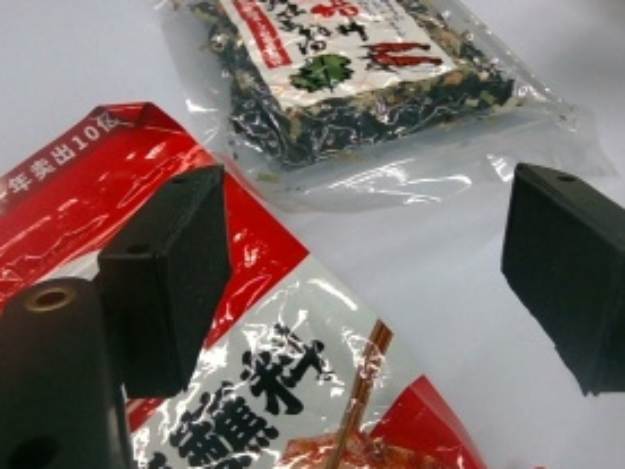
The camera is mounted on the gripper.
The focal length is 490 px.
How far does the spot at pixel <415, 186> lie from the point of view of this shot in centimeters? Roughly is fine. 22 centimetres
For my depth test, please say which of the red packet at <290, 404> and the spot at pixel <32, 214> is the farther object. the spot at pixel <32, 214>
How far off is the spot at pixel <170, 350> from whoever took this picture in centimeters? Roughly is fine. 8 centimetres
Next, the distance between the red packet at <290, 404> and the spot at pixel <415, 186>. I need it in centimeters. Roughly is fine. 11 centimetres
